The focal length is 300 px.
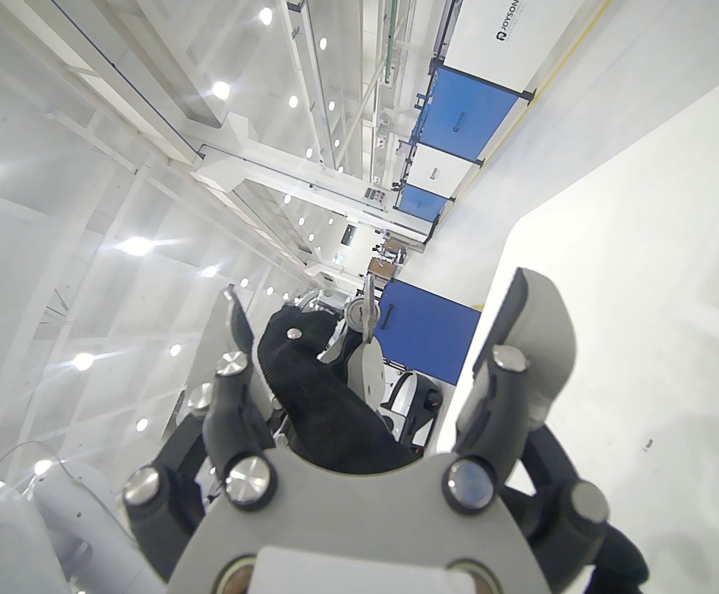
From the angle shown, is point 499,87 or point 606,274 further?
point 499,87

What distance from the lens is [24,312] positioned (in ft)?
7.149

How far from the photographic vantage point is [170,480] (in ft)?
0.229

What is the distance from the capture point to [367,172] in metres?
5.821

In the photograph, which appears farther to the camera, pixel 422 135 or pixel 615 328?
pixel 422 135

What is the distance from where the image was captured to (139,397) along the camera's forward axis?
3830 millimetres

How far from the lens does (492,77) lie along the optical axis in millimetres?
2719

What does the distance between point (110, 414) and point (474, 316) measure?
435.3 centimetres

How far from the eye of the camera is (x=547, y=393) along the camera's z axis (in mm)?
85

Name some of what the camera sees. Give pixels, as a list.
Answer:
- small silver lock (354,317)
- silver key (371,288)

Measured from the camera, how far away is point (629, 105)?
137.7cm

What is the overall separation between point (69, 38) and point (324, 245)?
4.000m

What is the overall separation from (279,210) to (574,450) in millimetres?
5078

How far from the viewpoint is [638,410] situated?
0.281m

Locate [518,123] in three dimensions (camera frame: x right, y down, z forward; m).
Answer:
(1.674, -1.828, 3.079)

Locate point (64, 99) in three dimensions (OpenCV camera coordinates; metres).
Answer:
(-2.298, -1.526, 1.907)

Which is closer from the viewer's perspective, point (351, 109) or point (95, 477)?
point (95, 477)

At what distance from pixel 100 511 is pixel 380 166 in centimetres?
609.8
